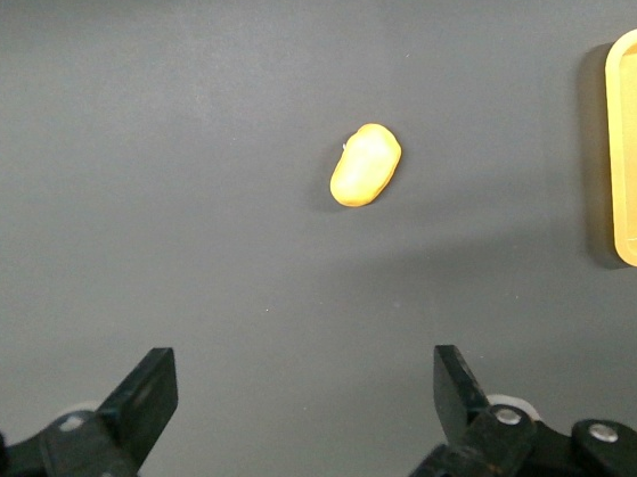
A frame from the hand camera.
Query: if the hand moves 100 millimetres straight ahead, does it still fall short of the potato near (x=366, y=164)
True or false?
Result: true
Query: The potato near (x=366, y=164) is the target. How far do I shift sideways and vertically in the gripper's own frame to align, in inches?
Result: right 1.7 inches, up 3.2 inches
